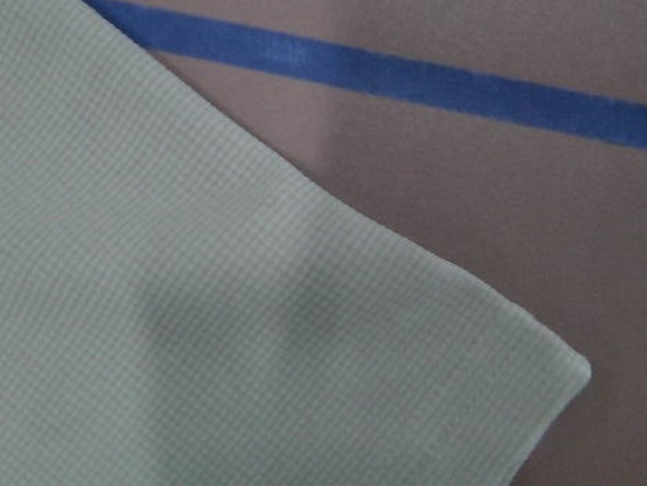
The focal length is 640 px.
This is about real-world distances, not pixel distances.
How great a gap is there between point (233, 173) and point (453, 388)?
7.1 centimetres

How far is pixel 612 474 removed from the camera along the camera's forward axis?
147mm

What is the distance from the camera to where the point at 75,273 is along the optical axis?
0.156m

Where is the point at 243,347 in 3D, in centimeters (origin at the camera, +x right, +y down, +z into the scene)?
(-1.9, 2.4, 15.3)

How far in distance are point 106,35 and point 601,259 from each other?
127 mm

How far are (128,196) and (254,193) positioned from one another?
0.030m

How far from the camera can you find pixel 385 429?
0.151 m

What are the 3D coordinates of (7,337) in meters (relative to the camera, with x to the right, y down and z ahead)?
(-0.075, 0.022, 0.158)

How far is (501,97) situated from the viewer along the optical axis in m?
0.146

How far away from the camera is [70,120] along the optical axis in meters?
0.155

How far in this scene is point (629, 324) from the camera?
0.146 m

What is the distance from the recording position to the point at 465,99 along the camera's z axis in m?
0.147

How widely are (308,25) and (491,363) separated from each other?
8.9 cm

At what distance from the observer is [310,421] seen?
153 millimetres

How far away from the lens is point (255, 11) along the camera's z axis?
0.492 ft

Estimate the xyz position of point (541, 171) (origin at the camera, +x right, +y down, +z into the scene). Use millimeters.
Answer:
(50, -17, 146)

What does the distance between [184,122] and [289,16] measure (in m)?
0.035

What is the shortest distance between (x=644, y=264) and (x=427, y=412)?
2.38 inches
